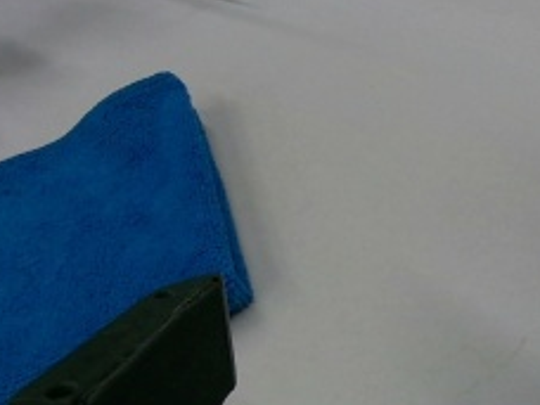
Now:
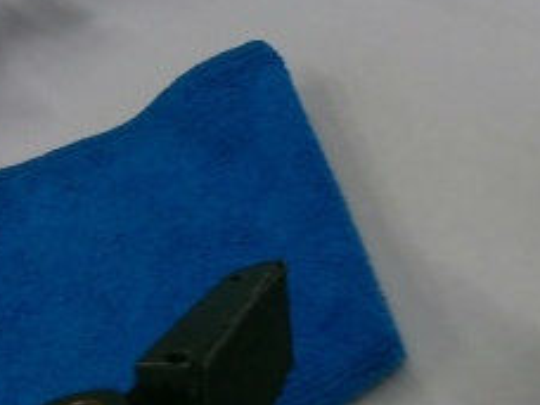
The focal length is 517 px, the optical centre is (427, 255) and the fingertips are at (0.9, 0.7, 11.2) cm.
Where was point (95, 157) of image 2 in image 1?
[30, 167]
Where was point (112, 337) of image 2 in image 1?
[28, 295]
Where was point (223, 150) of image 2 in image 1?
[133, 156]
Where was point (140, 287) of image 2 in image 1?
[55, 259]
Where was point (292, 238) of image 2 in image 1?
[174, 215]
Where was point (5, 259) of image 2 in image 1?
out of view
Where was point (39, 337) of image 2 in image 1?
out of view
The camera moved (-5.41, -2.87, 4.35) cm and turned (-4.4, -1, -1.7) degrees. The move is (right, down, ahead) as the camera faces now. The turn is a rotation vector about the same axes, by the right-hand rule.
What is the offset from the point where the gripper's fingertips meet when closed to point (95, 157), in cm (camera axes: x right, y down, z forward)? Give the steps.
In image 1: (30, 167)
Lens distortion: small
Without the rotation = (30, 167) rotated by (4.4, 1, 1.7) degrees = (41, 115)
Disparity in x = 41 - 95 = -54 px
Pixels from centre = 41 - 427 = -386 px
Depth = (focal length * move right - pixels from centre * move ahead) / disparity = (517 * (-5.41) - (-386) * 4.35) / (-54) = (-2796.97 - (-1679.1)) / (-54) = -1117.87 / (-54) = 20.7 cm
Right of the camera = (x - centre x) * depth / focal length = (95 - 427) * 20.7 / 517 = -13.3 cm
Down from the camera = (y - centre y) * depth / focal length = (157 - 255) * 20.7 / 517 = -3.9 cm
From the fingertips = (right, down, depth) - fingertips = (-13.3, -3.9, 20.7) - (0.9, 0.7, 11.2) = (-14.2, -4.6, 9.5) cm
Between the fingers? no
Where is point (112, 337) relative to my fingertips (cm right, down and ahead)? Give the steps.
In image 1: (28, 295)
Lens distortion: small
Without the rotation = (28, 295) rotated by (4.4, 1, 1.7) degrees = (43, 243)
Disparity in y = 243 - 337 = -94 px
Pixels from centre = 243 - 255 = -12 px
Depth = (focal length * move down - pixels from centre * move ahead) / disparity = (517 * (-2.87) - (-12) * 4.35) / (-94) = (-1483.79 - (-52.2)) / (-94) = -1431.59 / (-94) = 15.2 cm
Right of the camera = (x - centre x) * depth / focal length = (112 - 427) * 15.2 / 517 = -9.3 cm
Down from the camera = (y - centre y) * depth / focal length = (337 - 255) * 15.2 / 517 = 2.4 cm
From the fingertips = (right, down, depth) - fingertips = (-9.3, 2.4, 15.2) - (0.9, 0.7, 11.2) = (-10.2, 1.7, 4.0) cm
Between the fingers? no
